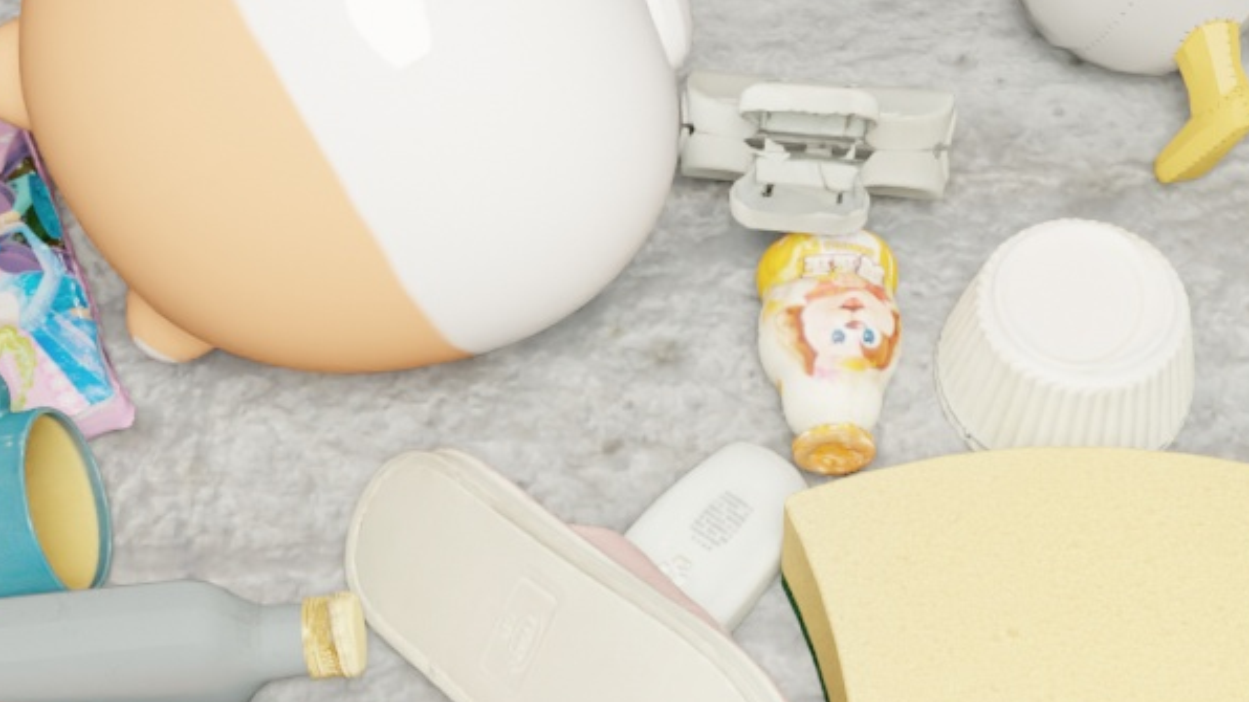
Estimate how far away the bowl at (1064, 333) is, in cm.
83.3
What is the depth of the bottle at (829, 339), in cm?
83.3
